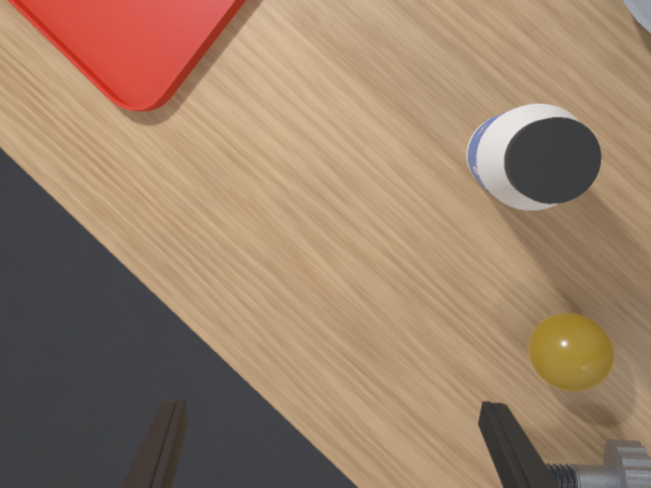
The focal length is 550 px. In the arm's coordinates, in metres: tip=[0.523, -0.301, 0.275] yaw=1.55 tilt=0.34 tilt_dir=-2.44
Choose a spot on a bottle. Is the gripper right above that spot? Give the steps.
Bottle: at (534, 157)
Spot straight below the gripper: (387, 264)
Offset right in the picture ≈ 0.058 m
Offset up in the picture ≈ 0.070 m
Picture right, in the arm's axes = (cos(yaw), sin(yaw)) = (cos(1.55), sin(1.55)) = (0.021, 1.000)
Picture up, in the arm's axes = (-sin(yaw), cos(yaw)) = (-1.000, 0.021)
Move = offset right * picture right + offset up * picture up = 0.058 * (0.021, 1.000) + 0.070 * (-1.000, 0.021) = (-0.069, 0.059) m
Target = tip + move = (0.523, -0.301) + (-0.069, 0.059) = (0.454, -0.242) m
Distance to move = sqrt((-0.069)^2 + 0.059^2) = 0.091 m
Lined up (within 0.02 m)? 0.091 >= 0.02, so no
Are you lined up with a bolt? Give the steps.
Bolt: at (617, 472)
Spot straight below the gripper: (387, 264)
Offset right in the picture ≈ 0.133 m
Offset up in the picture ≈ -0.103 m
Picture right, in the arm's axes = (cos(yaw), sin(yaw)) = (cos(1.55), sin(1.55)) = (0.021, 1.000)
Picture up, in the arm's axes = (-sin(yaw), cos(yaw)) = (-1.000, 0.021)
Move = offset right * picture right + offset up * picture up = 0.133 * (0.021, 1.000) + (-0.103) * (-1.000, 0.021) = (0.106, 0.131) m
Target = tip + move = (0.523, -0.301) + (0.106, 0.131) = (0.629, -0.170) m
Distance to move = sqrt(0.106^2 + 0.131^2) = 0.169 m
Lined up (within 0.02 m)? 0.169 >= 0.02, so no
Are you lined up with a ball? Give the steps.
Ball: at (571, 352)
Spot straight below the gripper: (387, 264)
Offset right in the picture ≈ 0.099 m
Offset up in the picture ≈ -0.031 m
Picture right, in the arm's axes = (cos(yaw), sin(yaw)) = (cos(1.55), sin(1.55)) = (0.021, 1.000)
Picture up, in the arm's axes = (-sin(yaw), cos(yaw)) = (-1.000, 0.021)
Move = offset right * picture right + offset up * picture up = 0.099 * (0.021, 1.000) + (-0.031) * (-1.000, 0.021) = (0.033, 0.098) m
Target = tip + move = (0.523, -0.301) + (0.033, 0.098) = (0.556, -0.203) m
Distance to move = sqrt(0.033^2 + 0.098^2) = 0.103 m
Lined up (within 0.02 m)? 0.103 >= 0.02, so no
